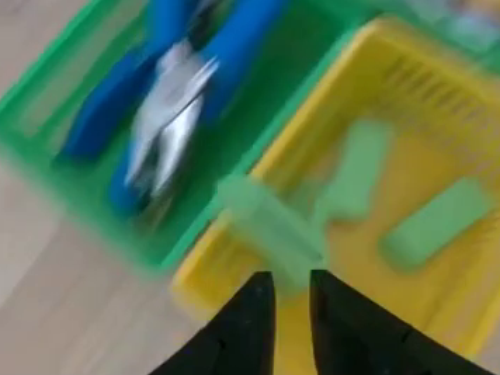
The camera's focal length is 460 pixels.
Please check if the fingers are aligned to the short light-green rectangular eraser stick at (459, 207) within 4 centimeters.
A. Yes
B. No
B
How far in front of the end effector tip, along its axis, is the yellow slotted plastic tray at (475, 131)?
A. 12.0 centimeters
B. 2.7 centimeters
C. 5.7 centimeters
A
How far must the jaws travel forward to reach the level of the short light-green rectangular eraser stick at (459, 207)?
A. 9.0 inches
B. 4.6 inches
B
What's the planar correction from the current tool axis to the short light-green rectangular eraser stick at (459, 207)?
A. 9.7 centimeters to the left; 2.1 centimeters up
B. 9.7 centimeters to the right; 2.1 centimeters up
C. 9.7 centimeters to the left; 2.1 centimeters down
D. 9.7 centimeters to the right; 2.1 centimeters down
D
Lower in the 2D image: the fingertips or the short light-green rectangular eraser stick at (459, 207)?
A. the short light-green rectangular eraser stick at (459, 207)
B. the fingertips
B
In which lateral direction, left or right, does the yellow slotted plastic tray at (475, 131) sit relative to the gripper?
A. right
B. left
A
